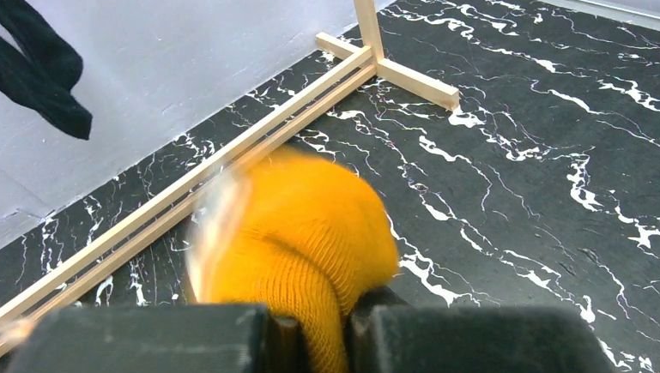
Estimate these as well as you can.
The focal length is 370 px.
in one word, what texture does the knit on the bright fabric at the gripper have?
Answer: ribbed
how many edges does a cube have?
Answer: a cube has 12 edges.
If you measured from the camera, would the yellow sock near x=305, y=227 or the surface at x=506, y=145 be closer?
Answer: The yellow sock near x=305, y=227 is nearer the lens.
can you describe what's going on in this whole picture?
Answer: a bright yellow-orange piece of fabric, likely a sock, is bunched up at the dark gripper at the bottom of the view. behind it is a light wooden frame standing on a black floor with white marble-like veins, next to a pale wall. something dark and soft, like a black sock, hangs at the upper left.
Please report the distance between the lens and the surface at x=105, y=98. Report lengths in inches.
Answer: About 19.1 inches.
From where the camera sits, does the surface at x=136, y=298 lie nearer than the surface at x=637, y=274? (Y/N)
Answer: N
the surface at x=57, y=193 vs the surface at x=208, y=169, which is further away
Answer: The surface at x=57, y=193 is the more distant one.
